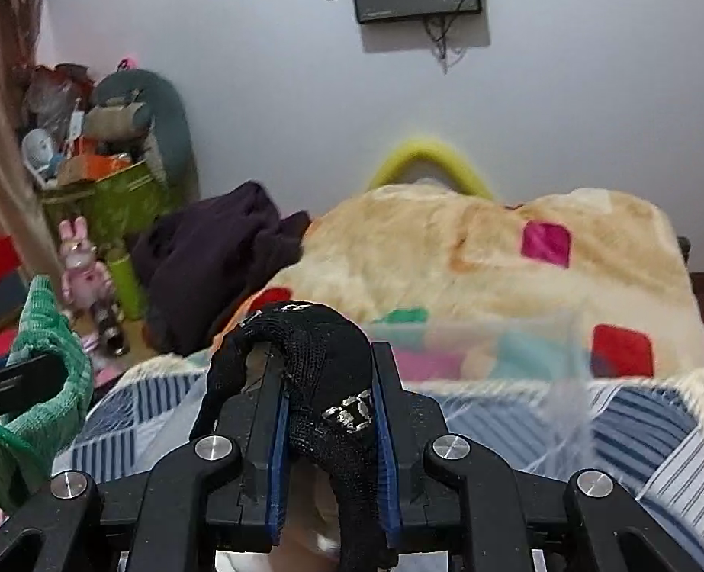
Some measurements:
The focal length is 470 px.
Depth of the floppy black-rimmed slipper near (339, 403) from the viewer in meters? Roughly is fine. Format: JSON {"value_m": 0.1}
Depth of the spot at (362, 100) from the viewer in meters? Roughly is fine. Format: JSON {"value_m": 1.5}
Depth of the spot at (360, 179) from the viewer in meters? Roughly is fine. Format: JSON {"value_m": 1.6}
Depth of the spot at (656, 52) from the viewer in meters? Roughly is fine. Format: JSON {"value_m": 1.1}
